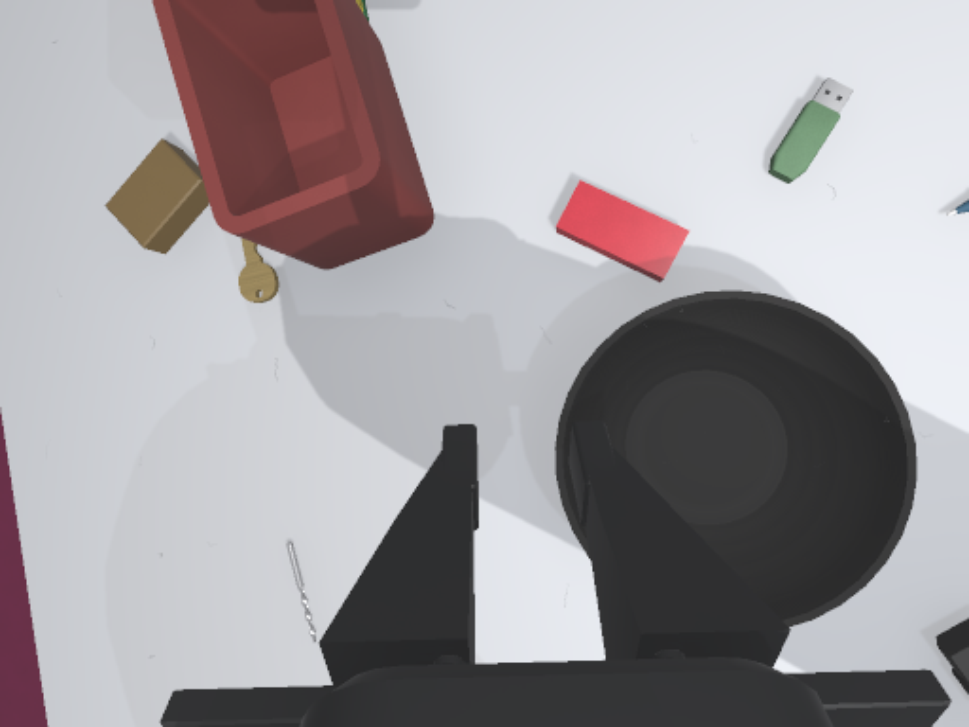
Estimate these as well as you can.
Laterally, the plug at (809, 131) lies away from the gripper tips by 126 millimetres right.
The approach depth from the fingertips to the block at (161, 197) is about 159 millimetres.
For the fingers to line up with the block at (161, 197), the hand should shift 167 millimetres left.
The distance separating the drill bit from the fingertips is 180 millimetres.
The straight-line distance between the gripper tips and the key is 189 millimetres.
